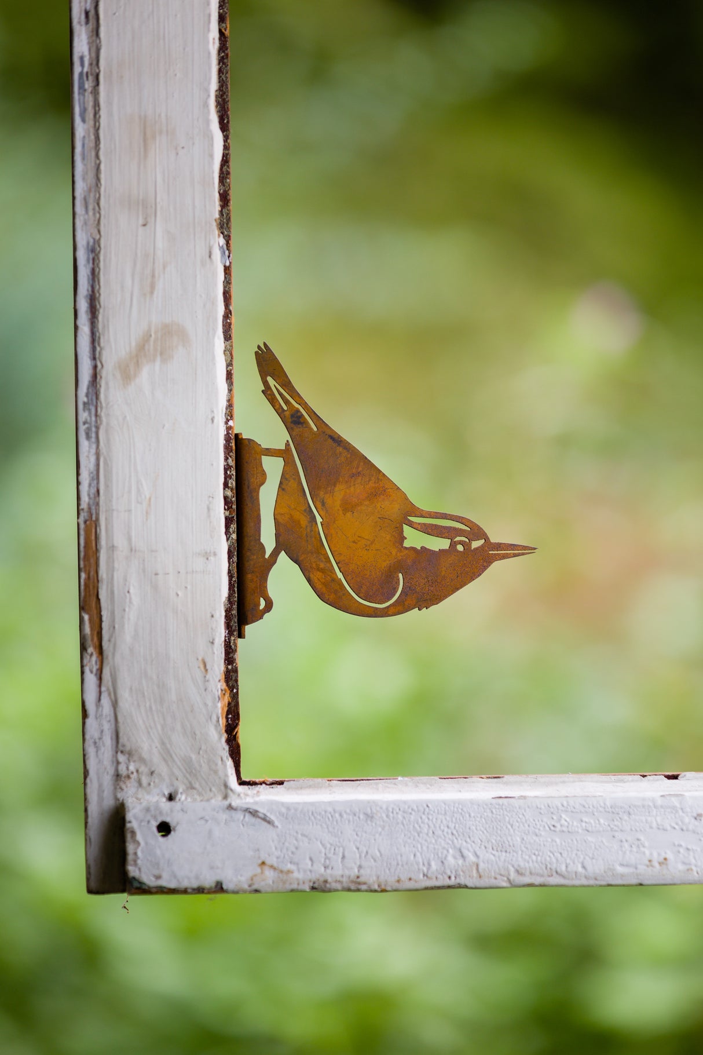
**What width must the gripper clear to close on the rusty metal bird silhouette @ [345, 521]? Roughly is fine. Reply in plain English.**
I'd estimate 11 centimeters.

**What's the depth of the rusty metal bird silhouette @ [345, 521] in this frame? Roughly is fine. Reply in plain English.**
Its depth is about 48 centimeters.

